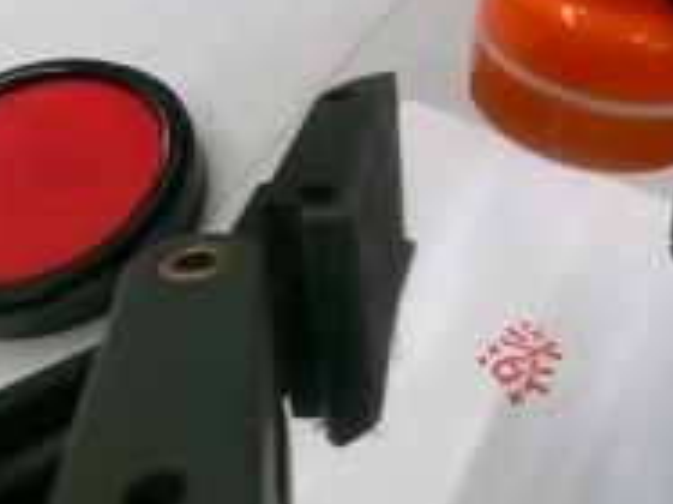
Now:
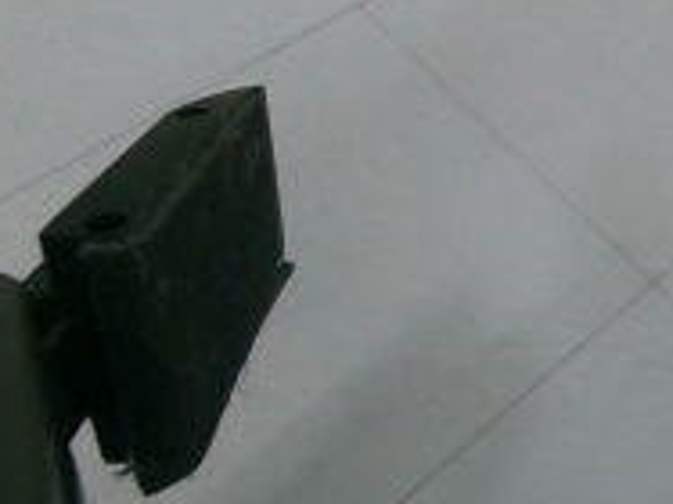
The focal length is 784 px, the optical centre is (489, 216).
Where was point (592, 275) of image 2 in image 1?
out of view
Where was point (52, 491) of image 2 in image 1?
on the gripper
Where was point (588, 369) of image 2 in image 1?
out of view
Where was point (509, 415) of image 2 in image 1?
out of view
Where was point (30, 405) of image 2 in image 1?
on the gripper
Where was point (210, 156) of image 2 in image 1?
on the gripper
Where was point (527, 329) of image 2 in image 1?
out of view
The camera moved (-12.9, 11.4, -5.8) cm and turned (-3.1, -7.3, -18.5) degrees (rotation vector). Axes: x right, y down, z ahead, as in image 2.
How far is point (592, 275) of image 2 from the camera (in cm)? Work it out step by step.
In image 1: out of view, so can't triangulate
Depth by eye: about 14.7 cm
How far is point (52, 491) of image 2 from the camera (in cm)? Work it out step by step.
In image 1: it moves with the camera, so can't triangulate
Depth by eye: about 5.5 cm
